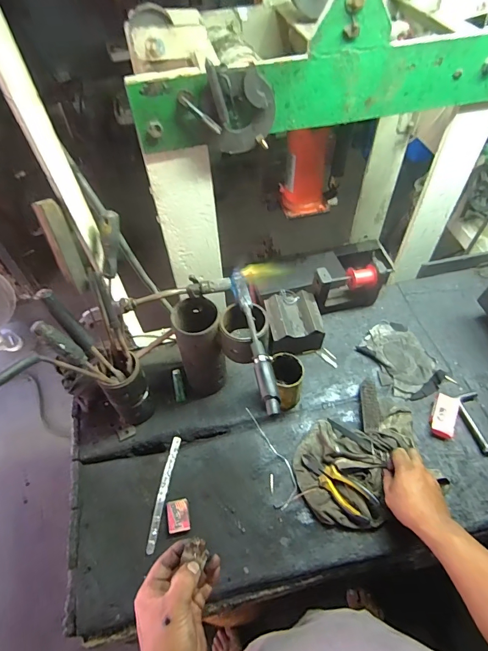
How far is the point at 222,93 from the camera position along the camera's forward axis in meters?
0.64

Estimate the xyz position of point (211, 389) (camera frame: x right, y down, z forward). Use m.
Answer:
(-0.072, 0.140, 0.825)

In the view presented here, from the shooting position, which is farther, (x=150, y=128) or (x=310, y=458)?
(x=310, y=458)

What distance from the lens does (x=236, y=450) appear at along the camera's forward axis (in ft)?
2.58

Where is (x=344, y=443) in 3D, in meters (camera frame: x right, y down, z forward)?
(0.197, 0.231, 0.739)

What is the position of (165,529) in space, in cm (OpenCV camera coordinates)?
(-14.6, 38.0, 70.1)

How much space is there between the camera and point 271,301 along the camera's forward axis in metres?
0.89

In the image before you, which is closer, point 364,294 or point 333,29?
point 333,29

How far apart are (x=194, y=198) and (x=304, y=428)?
55.1 centimetres

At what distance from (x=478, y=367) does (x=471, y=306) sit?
7.94 inches

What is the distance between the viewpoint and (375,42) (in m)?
0.66

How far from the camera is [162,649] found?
0.40 meters

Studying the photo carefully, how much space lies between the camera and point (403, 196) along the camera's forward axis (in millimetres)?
1556

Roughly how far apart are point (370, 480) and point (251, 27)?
1010 mm

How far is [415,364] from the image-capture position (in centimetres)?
86.6

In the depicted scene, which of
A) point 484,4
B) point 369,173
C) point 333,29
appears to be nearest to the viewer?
point 333,29

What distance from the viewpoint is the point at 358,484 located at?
69.5 cm

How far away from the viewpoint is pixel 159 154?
28.61 inches

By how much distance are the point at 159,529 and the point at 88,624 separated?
0.17 metres

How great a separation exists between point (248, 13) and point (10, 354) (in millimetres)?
1999

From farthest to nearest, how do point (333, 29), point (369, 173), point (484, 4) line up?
1. point (369, 173)
2. point (484, 4)
3. point (333, 29)

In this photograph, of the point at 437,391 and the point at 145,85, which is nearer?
the point at 145,85

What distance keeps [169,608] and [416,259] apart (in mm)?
1106
